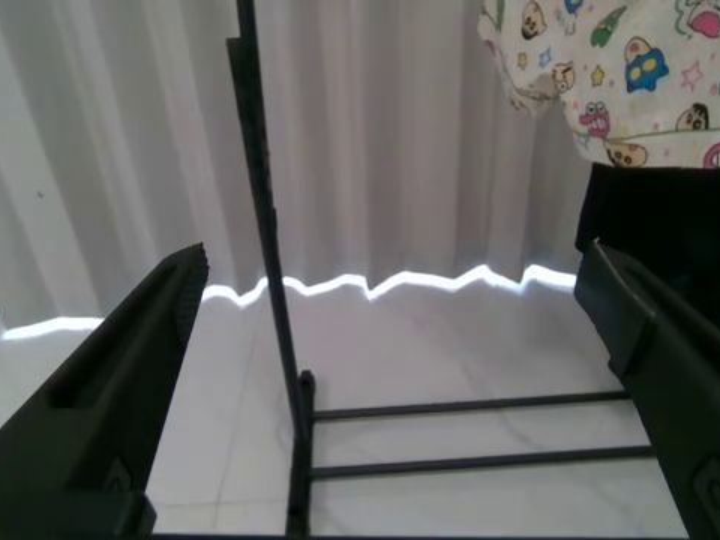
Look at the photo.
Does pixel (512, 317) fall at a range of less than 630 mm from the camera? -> No.
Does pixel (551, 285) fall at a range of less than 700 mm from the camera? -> No.
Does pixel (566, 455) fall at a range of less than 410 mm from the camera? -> No.
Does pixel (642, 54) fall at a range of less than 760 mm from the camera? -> Yes.
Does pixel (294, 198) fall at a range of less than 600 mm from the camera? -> No.
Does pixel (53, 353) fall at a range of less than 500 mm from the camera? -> No.
